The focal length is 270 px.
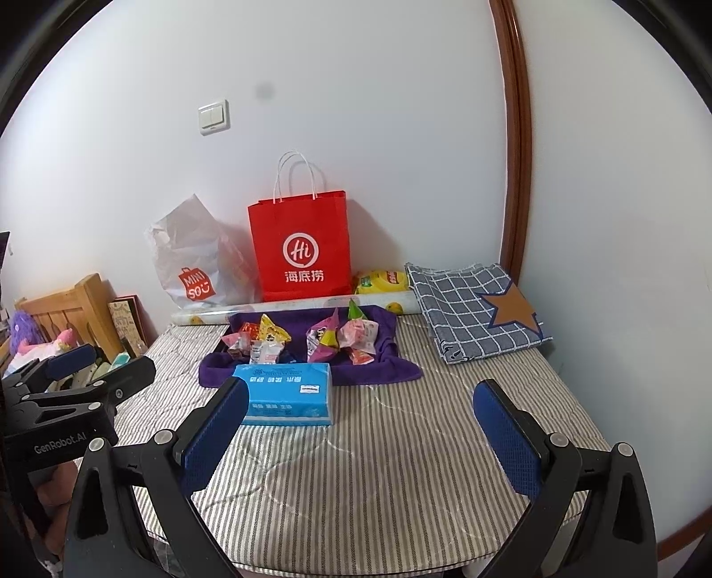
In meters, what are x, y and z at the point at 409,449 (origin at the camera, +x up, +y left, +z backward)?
(-0.194, -0.064, -0.322)

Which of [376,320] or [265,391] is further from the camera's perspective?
[376,320]

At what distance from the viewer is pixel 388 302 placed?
0.624m

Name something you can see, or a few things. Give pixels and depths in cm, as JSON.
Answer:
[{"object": "striped mattress", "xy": [378, 467], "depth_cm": 30.0}]

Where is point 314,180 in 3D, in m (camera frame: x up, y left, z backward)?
(0.308, 0.117, -0.635)

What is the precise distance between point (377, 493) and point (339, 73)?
2.689ft

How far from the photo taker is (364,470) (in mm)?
297

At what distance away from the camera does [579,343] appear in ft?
1.485

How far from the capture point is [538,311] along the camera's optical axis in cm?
62.5

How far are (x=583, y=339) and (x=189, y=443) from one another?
25.51 inches

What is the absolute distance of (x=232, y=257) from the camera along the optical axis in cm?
62.6

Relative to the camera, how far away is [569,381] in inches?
18.79

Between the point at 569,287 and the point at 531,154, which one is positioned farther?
the point at 531,154

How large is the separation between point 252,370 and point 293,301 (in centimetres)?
26.5

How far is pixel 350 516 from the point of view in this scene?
239 millimetres

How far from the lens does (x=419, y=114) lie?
1.815 feet

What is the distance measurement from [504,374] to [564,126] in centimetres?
55.3

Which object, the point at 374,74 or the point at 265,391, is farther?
the point at 374,74
